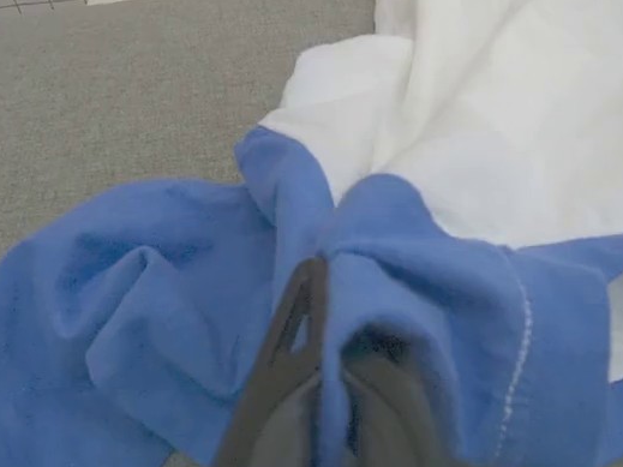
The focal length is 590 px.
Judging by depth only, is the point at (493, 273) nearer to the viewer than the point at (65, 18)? yes
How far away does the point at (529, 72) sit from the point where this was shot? Approximately 241 mm.
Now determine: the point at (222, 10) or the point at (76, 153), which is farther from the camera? The point at (222, 10) is deeper.
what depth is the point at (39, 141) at About 275 mm from the camera.
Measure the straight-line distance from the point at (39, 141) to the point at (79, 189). It's about 47 mm.
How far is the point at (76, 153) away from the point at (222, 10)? Best guess: 144 mm.
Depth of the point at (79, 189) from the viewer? That's 249 mm.
